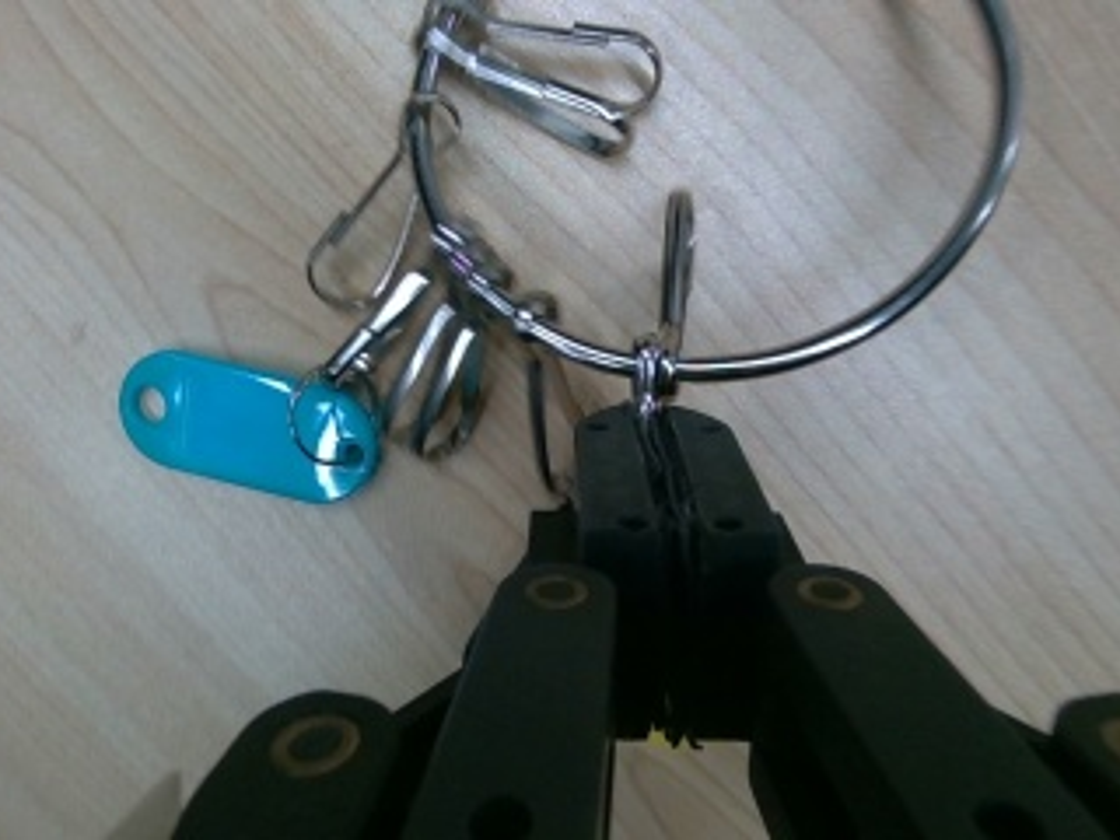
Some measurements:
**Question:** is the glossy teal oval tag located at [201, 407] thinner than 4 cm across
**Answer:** Yes.

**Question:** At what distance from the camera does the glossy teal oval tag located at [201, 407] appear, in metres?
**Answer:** About 0.130 m.

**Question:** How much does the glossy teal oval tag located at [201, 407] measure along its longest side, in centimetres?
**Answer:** Around 4.5 cm long.

